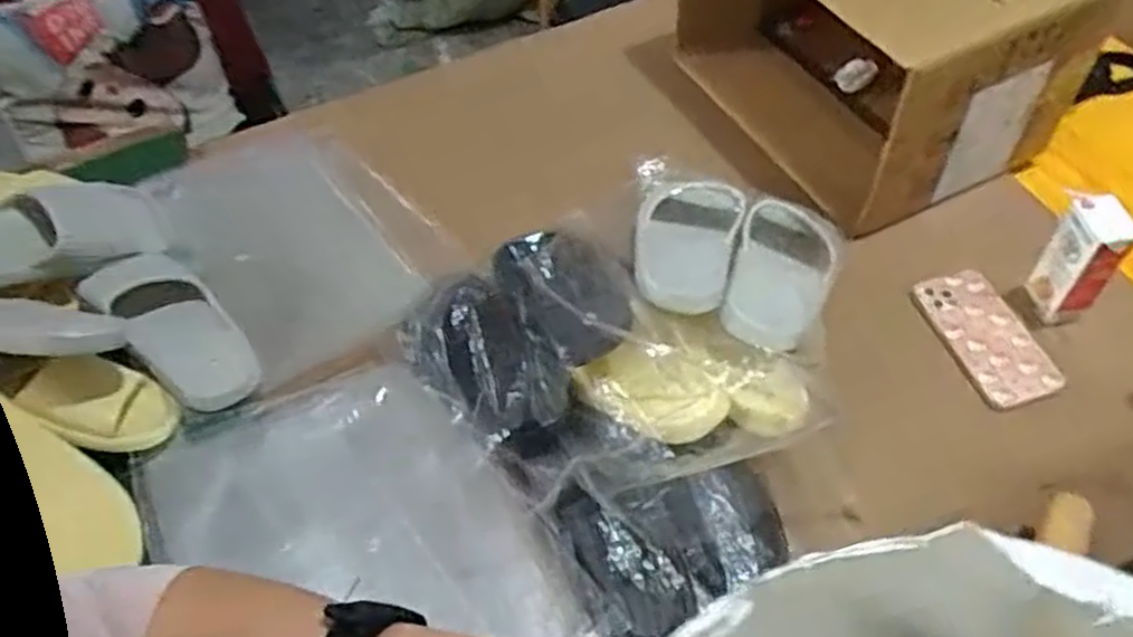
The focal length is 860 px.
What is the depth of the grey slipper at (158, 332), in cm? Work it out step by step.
Edge pixels: (114, 262), (244, 399)
Real size across the line of sight ≈ 20.2 cm
Size in pixels = sqrt((244 - 114)^2 + (399 - 262)^2) = 189 px
Depth = focal length * real size / size in pixels = 860 * 20.2 / 189 = 91.9 cm
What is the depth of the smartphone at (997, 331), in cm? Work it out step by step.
Edge pixels: (937, 276), (1033, 401)
Real size across the line of sight ≈ 16.0 cm
Size in pixels = sqrt((1033 - 937)^2 + (401 - 276)^2) = 158 px
Depth = focal length * real size / size in pixels = 860 * 16.0 / 158 = 87.1 cm
